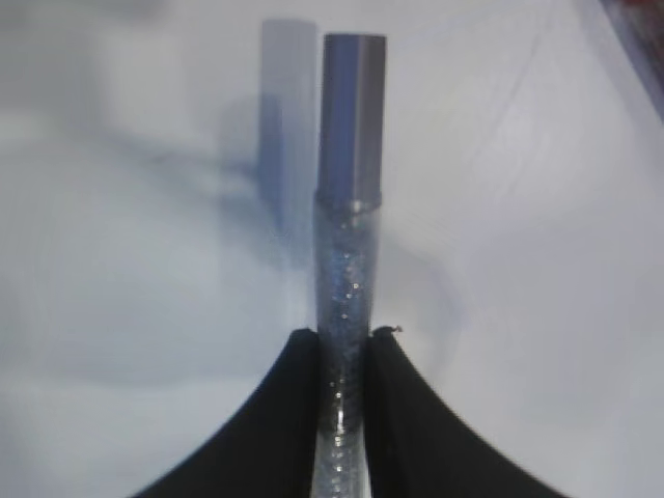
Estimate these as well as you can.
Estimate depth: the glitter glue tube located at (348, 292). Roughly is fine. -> 10 cm or so.
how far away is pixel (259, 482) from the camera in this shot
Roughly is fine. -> I'd estimate 6 cm.
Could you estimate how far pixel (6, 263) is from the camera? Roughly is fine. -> Its depth is about 13 cm.
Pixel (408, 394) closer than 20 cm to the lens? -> Yes
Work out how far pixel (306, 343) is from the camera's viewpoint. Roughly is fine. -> Its depth is about 11 cm.
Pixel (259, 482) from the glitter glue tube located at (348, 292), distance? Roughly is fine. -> 5 cm
